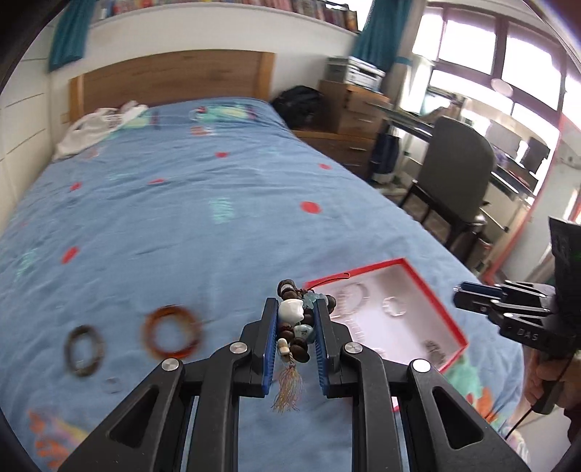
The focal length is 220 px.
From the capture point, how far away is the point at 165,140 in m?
0.742

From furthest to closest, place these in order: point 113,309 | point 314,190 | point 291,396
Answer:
point 314,190
point 113,309
point 291,396

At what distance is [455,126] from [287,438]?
121.1 centimetres

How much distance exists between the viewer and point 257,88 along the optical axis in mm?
1333

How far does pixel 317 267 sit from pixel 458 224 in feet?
3.035

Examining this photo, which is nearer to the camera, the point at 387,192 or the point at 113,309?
the point at 113,309

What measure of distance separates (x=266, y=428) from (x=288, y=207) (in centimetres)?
42.9

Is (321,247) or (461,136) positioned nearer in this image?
(321,247)

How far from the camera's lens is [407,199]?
1.167 metres

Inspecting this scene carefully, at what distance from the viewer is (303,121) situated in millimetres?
1454

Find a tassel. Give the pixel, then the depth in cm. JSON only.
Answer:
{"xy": [288, 387], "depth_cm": 9.6}

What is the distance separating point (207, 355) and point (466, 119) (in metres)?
1.992

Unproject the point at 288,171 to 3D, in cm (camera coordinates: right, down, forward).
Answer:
(-2.0, -23.2, 65.2)

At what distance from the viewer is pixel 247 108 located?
43.64 inches

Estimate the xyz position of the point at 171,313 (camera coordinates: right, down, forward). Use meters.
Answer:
(-0.165, 0.088, 0.257)

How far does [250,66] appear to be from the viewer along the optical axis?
1196 millimetres

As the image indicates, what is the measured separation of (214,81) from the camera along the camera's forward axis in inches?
45.94

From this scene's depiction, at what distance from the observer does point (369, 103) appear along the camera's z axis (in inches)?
53.59
